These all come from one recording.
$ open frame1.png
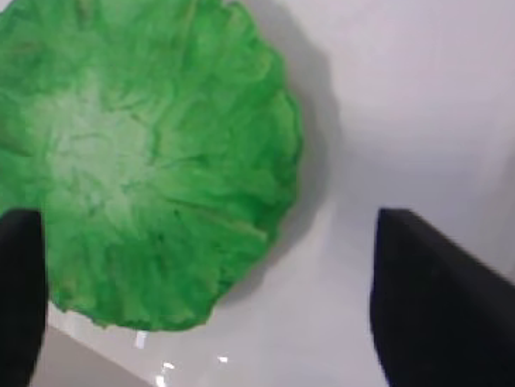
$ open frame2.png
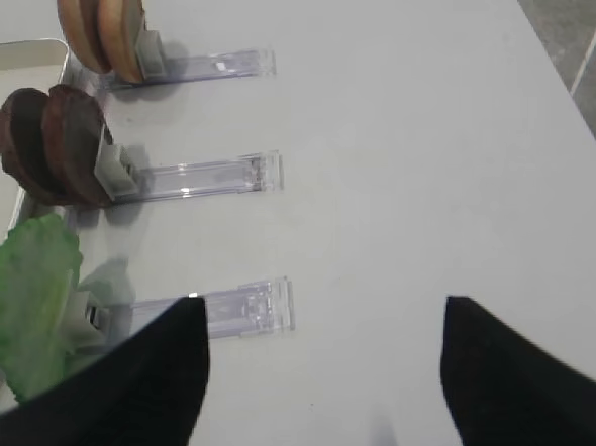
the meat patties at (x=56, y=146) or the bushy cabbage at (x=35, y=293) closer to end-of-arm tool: the bushy cabbage
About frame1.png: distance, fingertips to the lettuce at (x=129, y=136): 8.6 centimeters
